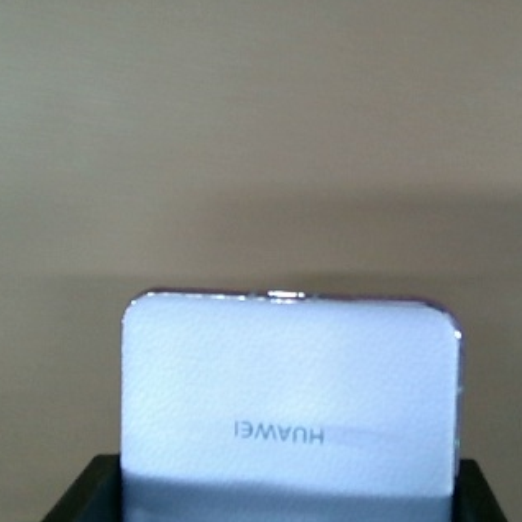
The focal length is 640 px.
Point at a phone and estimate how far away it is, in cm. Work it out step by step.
Location: (291, 416)
Edges: (122, 466), (457, 466)
Size in pixels = 457 - 122 = 335 px
True size: about 7.3 cm
Distance from the camera = focal length * true size / size in pixels = 640 * 7.3 / 335 = 13.9 cm
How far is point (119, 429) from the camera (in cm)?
21.8
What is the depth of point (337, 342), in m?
0.134
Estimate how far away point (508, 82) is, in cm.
20.8
